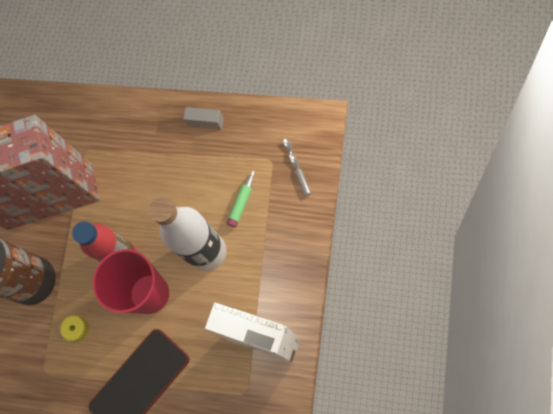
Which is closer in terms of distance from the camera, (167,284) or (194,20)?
(167,284)

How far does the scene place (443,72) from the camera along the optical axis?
6.440ft

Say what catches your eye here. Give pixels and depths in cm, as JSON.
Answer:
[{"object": "phone", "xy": [142, 377], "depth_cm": 98.8}, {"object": "gear", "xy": [74, 329], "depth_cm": 102.9}]

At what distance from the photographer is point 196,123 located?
1.081 m

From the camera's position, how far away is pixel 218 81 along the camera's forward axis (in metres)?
2.053

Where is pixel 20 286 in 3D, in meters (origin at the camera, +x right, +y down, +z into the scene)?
(-0.357, 0.111, 0.969)

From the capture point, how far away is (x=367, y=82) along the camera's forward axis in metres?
1.986

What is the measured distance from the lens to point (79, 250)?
1.064 metres

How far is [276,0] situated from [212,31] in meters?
0.215

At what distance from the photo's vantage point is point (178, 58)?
2.093 m

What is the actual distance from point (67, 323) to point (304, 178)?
16.00 inches

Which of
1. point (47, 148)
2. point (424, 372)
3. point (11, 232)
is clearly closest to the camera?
point (47, 148)

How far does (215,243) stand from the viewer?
37.91 inches

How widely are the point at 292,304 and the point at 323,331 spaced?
835 millimetres

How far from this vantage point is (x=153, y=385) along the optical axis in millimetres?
983

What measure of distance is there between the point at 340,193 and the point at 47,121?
0.951 meters

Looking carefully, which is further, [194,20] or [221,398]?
[194,20]

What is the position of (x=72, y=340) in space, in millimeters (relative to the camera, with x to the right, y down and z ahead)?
(-295, 193, 1005)
